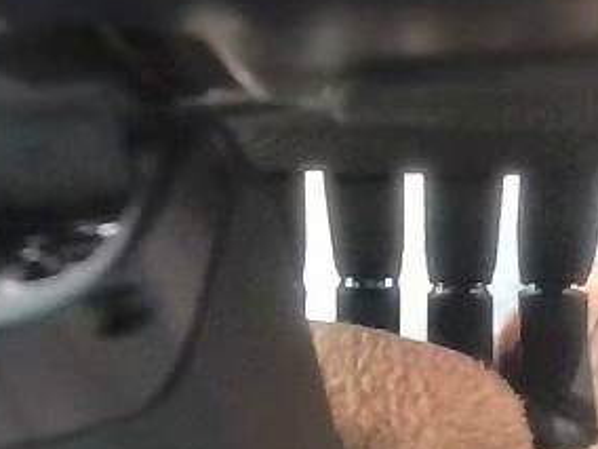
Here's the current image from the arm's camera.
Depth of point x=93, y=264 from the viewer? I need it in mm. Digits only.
55
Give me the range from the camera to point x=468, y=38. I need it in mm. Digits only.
54
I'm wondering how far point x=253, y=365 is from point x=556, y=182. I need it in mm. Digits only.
55
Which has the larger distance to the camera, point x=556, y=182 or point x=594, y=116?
point x=556, y=182
